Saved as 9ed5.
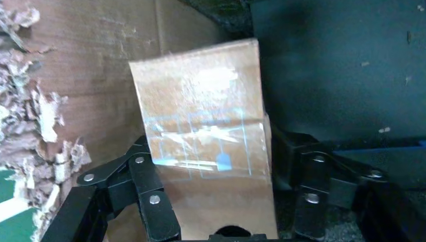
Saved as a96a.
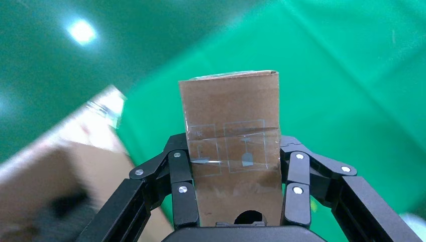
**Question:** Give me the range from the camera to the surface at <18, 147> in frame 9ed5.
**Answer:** 13.2 cm

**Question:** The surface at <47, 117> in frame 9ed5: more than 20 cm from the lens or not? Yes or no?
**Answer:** no

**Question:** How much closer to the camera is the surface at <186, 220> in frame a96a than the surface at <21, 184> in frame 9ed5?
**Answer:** 5.7 cm

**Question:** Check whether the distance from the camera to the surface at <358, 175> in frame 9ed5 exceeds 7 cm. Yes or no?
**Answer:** yes

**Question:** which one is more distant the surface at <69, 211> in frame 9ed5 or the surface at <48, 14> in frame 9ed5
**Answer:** the surface at <48, 14> in frame 9ed5

